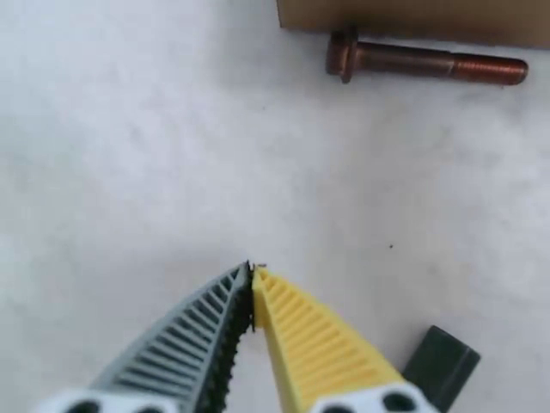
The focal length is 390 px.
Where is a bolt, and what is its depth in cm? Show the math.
Position in the image: (425, 63)
Opposite edges: (327, 56), (516, 58)
Size in pixels = √((516 - 327)² + (58 - 56)²) = 189 px
Actual size ≈ 6.9 cm
Depth = focal length × actual size / size in pixels = 390 × 6.9 / 189 = 14.2 cm
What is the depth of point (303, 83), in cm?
15.0
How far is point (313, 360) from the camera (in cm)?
9.2
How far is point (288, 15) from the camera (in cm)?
14.7
